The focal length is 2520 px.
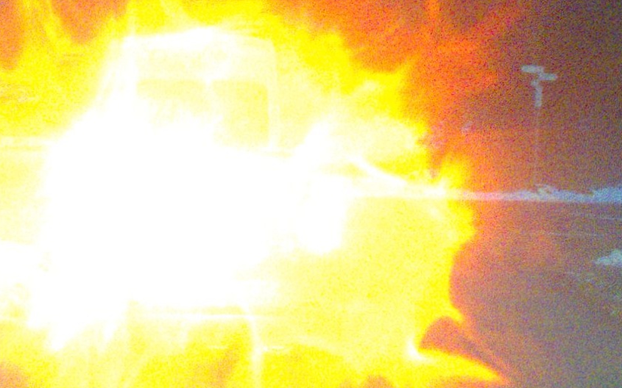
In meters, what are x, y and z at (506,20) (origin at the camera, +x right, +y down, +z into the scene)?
(5.37, -4.74, 69.80)

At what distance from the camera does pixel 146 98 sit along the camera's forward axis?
92.1 ft

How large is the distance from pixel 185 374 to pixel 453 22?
54.2 metres

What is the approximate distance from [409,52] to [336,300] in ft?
174

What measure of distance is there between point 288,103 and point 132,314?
12.7 meters

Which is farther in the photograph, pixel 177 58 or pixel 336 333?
pixel 177 58

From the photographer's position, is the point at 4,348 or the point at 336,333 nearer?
the point at 336,333

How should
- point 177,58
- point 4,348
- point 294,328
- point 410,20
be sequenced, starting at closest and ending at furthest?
point 294,328, point 4,348, point 177,58, point 410,20

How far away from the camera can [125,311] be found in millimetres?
15760

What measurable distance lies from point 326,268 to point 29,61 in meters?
18.0

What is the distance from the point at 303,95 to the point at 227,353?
12.7 meters

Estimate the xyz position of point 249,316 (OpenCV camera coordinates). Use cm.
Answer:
(-38, 75, 1563)

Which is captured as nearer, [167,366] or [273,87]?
[167,366]

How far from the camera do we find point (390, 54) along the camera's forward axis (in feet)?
226

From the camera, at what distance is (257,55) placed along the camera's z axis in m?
28.2

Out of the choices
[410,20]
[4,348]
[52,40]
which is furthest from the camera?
[410,20]

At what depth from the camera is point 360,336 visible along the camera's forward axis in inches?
622

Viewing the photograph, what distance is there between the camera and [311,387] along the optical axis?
15.9m

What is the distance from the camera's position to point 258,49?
1112 inches

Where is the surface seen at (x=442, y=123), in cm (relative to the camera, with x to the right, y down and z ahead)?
(361, -193, 6965)

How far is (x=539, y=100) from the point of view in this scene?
70.7m

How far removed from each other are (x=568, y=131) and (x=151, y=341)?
45459mm

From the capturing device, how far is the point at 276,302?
15694mm
